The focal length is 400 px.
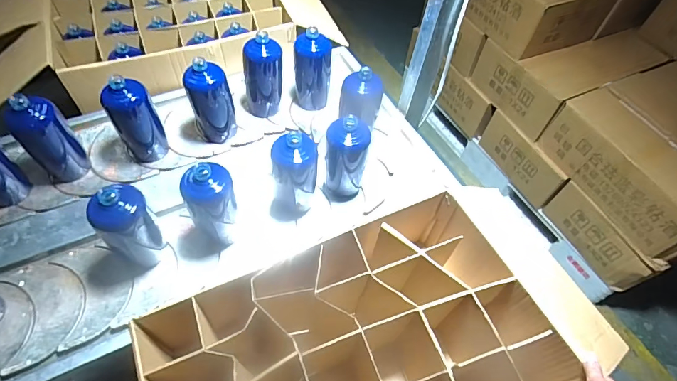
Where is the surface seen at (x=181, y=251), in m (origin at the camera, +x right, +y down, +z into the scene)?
(-0.289, 0.112, 0.733)

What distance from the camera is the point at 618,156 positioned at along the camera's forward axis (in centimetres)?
117.4

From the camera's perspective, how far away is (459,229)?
735 mm

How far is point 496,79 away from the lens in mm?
1451

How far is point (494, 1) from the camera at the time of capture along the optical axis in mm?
1337

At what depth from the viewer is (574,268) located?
4.830 ft

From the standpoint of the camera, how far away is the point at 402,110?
3.044ft

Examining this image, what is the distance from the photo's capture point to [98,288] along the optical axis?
68.3 cm

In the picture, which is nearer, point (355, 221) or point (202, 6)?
point (355, 221)

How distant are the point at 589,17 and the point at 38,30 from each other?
5.190ft

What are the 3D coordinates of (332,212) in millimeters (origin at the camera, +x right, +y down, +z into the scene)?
(-12, 45, 806)

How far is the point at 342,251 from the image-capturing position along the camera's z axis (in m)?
0.705

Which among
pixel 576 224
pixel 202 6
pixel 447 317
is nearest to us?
pixel 447 317

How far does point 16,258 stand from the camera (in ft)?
2.299

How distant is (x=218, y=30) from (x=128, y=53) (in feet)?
0.698

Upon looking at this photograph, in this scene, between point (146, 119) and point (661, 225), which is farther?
point (661, 225)

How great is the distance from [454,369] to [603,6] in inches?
53.42

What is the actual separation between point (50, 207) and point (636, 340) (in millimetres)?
1786

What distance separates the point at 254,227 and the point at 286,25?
51.7 cm

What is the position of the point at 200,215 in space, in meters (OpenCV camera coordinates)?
(-0.232, 0.041, 0.667)

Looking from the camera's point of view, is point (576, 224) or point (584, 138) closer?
point (584, 138)

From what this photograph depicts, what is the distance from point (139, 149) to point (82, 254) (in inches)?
9.14

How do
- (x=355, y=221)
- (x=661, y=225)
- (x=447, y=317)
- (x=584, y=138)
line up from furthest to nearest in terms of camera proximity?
(x=584, y=138), (x=661, y=225), (x=355, y=221), (x=447, y=317)
